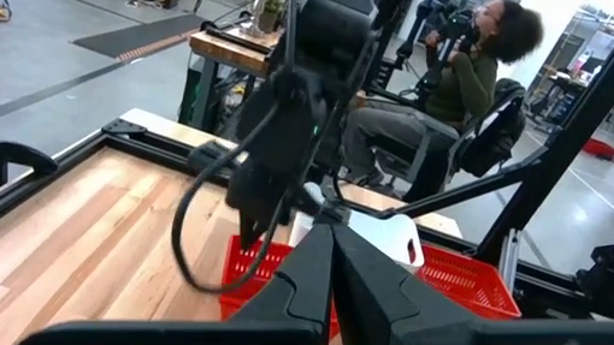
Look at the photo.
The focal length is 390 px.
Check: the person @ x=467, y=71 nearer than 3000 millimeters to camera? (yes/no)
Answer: yes
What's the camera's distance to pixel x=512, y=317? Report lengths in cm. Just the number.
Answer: 54.7
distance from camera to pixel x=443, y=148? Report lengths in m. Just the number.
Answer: 1.713
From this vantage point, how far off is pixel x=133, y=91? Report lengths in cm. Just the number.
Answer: 289.1
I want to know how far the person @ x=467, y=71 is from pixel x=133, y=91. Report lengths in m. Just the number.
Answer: 2.337
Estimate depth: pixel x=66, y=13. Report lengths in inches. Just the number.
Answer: 152.9
